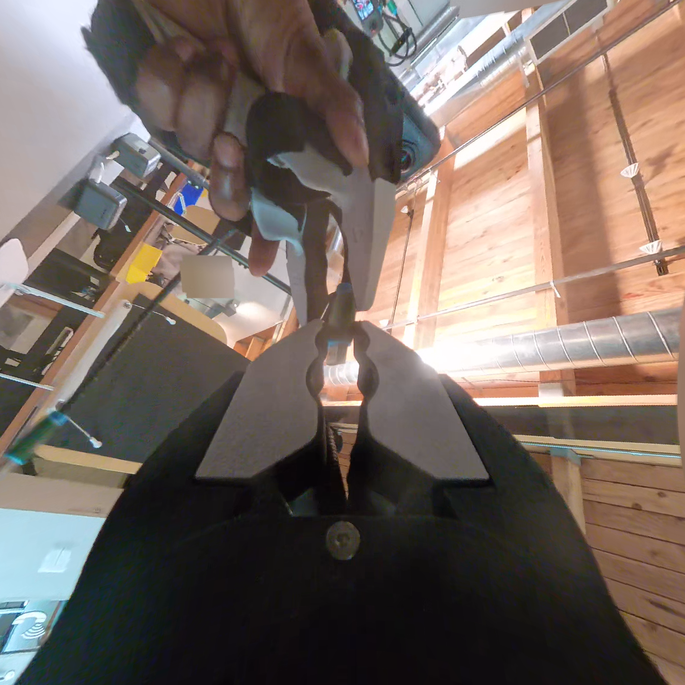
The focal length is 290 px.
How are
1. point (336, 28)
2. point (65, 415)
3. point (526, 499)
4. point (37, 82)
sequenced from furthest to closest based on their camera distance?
point (65, 415), point (37, 82), point (336, 28), point (526, 499)

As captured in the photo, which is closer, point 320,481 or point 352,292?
point 320,481

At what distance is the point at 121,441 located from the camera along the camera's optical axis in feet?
1.690

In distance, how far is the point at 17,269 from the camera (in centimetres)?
48.8

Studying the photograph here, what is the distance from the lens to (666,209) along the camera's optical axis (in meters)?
2.226

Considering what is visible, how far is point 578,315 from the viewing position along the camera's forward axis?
92.34 inches

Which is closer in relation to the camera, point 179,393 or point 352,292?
point 352,292

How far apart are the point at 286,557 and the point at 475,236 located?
412.6cm

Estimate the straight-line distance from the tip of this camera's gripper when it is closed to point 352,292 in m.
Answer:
0.021

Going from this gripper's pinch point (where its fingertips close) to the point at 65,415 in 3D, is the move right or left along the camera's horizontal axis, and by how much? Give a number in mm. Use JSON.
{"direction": "left", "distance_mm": 407}

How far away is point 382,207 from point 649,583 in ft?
8.270

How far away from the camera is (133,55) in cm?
11.8

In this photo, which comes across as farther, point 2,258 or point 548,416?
point 548,416

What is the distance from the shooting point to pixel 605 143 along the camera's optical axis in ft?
9.365

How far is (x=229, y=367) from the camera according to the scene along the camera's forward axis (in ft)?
2.336

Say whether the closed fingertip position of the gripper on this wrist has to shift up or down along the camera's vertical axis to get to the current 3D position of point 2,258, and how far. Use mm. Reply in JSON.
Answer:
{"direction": "up", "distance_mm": 116}

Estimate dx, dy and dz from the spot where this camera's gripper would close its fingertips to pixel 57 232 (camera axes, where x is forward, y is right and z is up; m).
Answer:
(0.420, -0.559, 0.207)

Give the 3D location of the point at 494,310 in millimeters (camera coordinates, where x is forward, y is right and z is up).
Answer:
(2907, 1535, 319)

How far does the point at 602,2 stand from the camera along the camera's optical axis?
2758mm

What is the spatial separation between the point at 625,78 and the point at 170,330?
494.4cm

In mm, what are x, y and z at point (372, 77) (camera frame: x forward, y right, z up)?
(126, 13, 116)

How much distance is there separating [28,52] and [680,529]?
2754 millimetres

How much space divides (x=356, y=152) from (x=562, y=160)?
14.146 ft

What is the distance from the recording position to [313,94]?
0.118 metres

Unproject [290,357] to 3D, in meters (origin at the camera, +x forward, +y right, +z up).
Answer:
(0.101, -0.018, -0.005)

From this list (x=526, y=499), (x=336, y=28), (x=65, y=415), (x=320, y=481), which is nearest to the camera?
(x=526, y=499)

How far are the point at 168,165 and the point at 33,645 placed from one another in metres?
5.018
